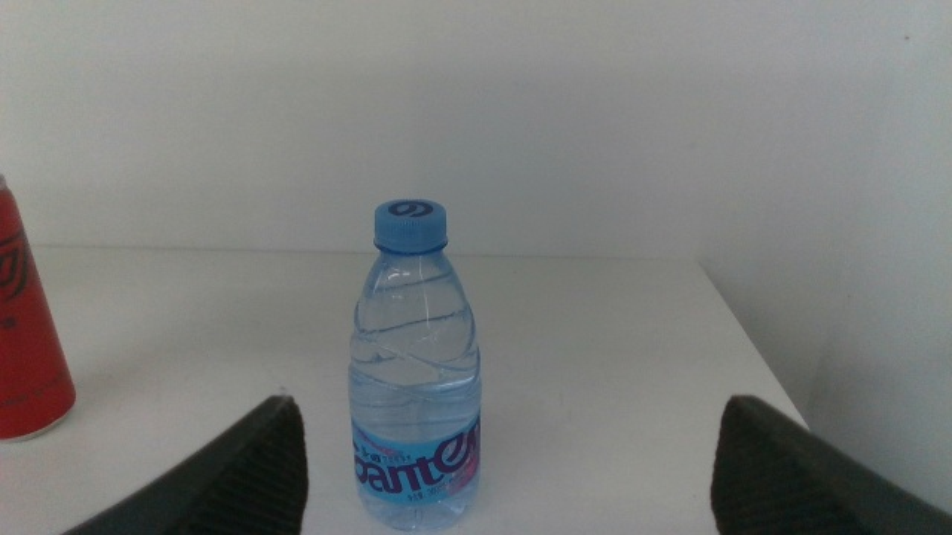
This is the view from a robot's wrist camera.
Left/right offset of the slim red can with respect to the end effector? (Unit: centimeters) Positive means right.

-26.8

How far should the end effector advance along its axis to be level with the slim red can? (Unit: centimeters)

25.0

i need the depth for the bottle located at column 414, row 349
(Unit: centimeters)

31.1

